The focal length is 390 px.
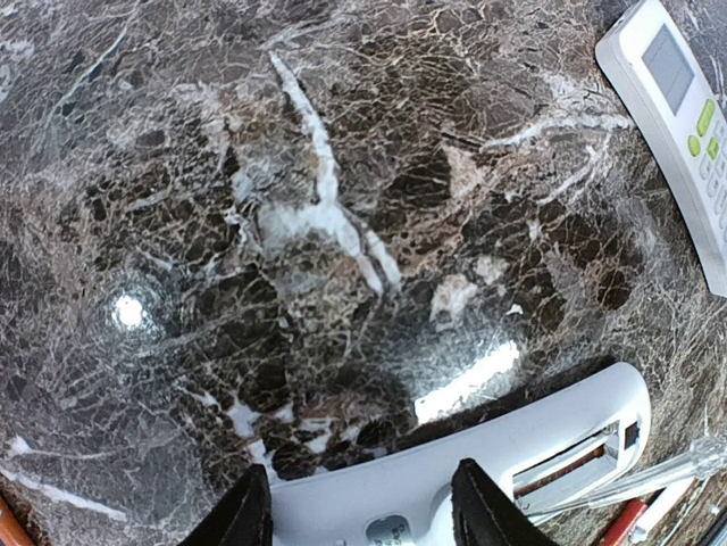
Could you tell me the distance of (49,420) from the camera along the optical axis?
0.09 metres

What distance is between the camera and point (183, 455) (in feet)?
0.31

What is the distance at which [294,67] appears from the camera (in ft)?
0.30

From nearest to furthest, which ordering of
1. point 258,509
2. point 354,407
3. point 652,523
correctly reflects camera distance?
point 258,509 → point 354,407 → point 652,523

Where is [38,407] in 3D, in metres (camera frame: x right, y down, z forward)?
(-0.094, 0.039, 0.085)

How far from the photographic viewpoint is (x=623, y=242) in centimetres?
12.0

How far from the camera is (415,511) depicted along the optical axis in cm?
9.0

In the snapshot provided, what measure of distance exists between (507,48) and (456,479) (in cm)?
12.9

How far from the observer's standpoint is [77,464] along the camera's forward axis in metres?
0.09

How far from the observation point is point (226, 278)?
9.4cm

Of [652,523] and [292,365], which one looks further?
[652,523]

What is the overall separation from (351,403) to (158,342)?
55 millimetres

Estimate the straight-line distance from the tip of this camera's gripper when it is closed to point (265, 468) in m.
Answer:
0.03

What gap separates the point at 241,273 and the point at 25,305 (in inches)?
2.59

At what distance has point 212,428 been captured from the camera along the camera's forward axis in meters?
0.10

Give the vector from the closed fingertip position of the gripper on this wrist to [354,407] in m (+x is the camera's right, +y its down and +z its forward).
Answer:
(-0.002, -0.017, 0.012)

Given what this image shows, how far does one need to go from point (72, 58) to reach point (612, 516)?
28.6 centimetres

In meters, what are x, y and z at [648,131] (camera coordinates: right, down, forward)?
(0.114, -0.055, 0.114)

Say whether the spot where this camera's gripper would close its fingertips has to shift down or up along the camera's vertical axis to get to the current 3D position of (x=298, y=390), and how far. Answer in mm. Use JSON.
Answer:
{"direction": "up", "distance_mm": 23}

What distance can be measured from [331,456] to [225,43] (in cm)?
11.8

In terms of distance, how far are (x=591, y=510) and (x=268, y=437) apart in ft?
0.50

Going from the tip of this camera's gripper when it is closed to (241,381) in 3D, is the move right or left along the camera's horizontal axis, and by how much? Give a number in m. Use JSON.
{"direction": "left", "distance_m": 0.032}

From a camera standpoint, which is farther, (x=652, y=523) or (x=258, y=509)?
(x=652, y=523)

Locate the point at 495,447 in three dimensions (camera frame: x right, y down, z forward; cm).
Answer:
(4.1, 4.9, 9.9)

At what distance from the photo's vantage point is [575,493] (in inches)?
4.09

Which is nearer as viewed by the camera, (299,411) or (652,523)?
(299,411)

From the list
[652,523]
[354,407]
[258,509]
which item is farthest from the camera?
[652,523]
